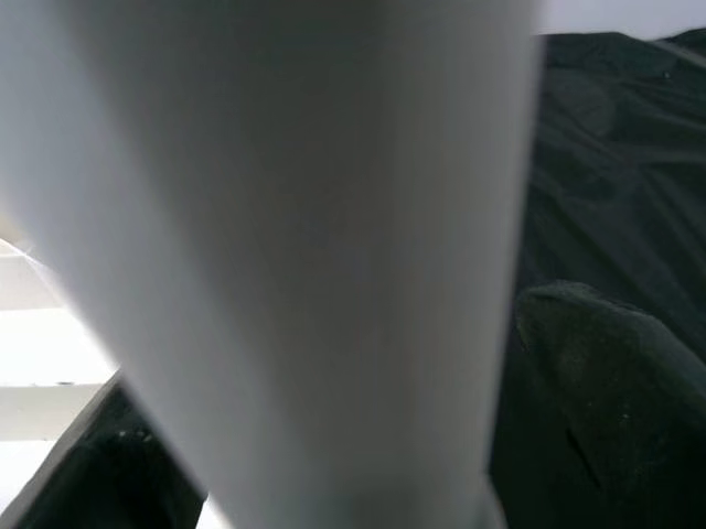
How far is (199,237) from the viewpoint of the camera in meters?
0.063

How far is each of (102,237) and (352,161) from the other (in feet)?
0.125

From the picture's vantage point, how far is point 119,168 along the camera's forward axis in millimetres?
69

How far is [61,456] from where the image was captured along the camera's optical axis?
6.0 centimetres

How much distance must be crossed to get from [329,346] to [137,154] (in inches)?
1.59

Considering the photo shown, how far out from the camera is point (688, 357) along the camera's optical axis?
0.064 meters

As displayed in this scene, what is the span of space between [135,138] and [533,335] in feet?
0.266

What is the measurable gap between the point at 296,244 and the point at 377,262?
1.2 cm

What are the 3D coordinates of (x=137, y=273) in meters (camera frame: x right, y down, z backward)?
(-0.033, 0.002, -0.067)

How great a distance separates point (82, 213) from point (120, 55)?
2.3cm

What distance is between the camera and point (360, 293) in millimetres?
60

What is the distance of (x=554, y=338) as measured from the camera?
83mm

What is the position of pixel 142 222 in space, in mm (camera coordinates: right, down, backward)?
(-32, -6, -68)

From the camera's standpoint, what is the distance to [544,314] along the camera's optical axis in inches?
3.51

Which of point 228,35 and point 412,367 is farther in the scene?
point 412,367

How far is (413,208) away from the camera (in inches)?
3.02

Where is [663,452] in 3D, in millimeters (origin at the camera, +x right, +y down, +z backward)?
(45, 28, -64)

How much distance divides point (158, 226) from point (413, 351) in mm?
48

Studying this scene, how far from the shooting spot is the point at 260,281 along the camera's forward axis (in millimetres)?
57
